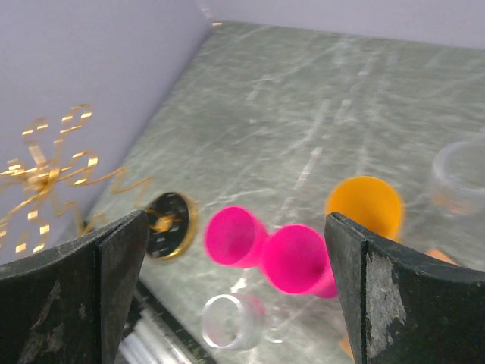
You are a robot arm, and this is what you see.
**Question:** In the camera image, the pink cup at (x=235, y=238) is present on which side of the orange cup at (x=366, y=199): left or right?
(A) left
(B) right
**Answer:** (A)

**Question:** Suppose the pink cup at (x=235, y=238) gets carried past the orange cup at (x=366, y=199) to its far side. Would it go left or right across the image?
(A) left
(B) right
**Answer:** (B)

